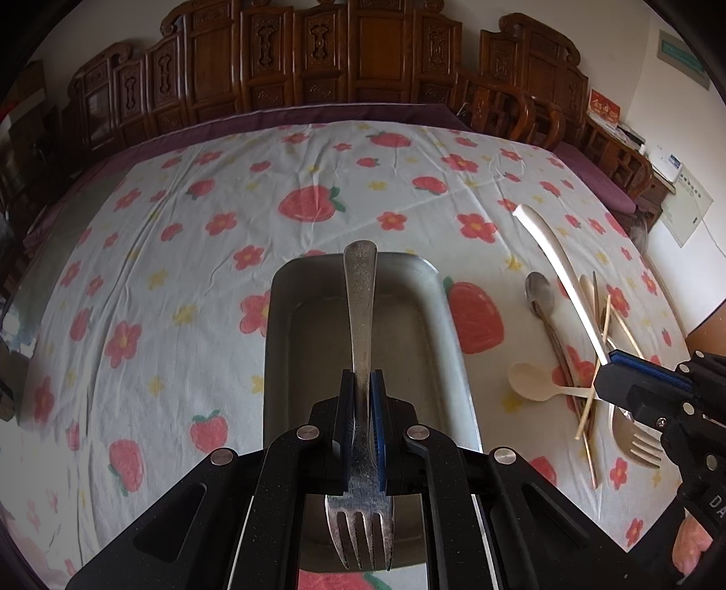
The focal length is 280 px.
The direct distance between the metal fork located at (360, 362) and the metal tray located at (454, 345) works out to 78 millimeters.
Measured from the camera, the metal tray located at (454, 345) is 172 millimeters away.
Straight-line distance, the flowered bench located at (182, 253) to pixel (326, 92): 1022 millimeters.
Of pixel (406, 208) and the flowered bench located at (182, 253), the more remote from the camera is pixel (406, 208).
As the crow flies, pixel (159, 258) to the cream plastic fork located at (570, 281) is 382 millimeters.
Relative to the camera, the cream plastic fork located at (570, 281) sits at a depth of 91 millimeters.
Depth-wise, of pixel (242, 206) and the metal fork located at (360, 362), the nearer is the metal fork located at (360, 362).
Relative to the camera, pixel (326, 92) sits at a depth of 883 millimeters.
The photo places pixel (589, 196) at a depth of 437 millimeters.
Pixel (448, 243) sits 298 millimeters from the camera.
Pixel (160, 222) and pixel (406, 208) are 346 millimeters apart.
